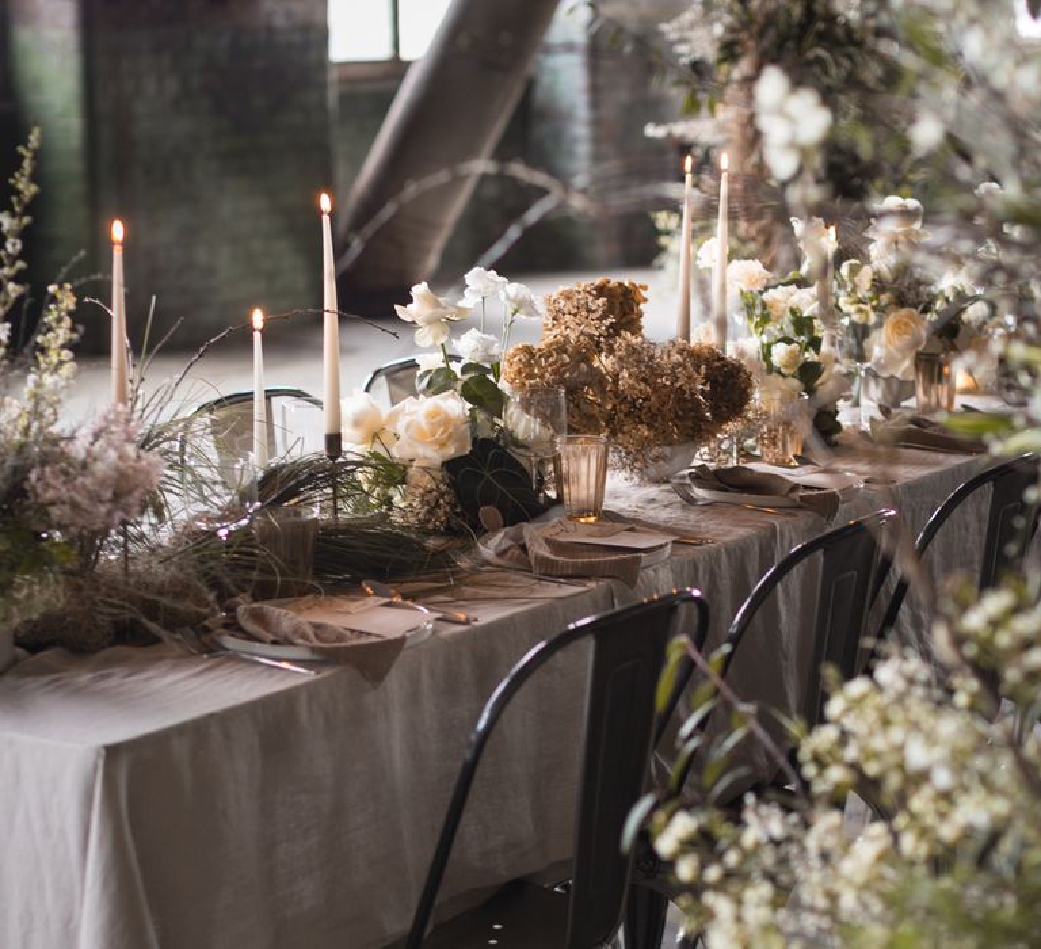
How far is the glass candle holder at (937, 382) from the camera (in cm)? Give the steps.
Edges: (932, 352), (932, 412)
Real span ≈ 13.9 cm
Apparent span = 412 - 352 = 60 px
Focal length ≈ 1640 px
Distance = focal length × real span / apparent span = 1640 × 13.9 / 60 = 379.9 cm
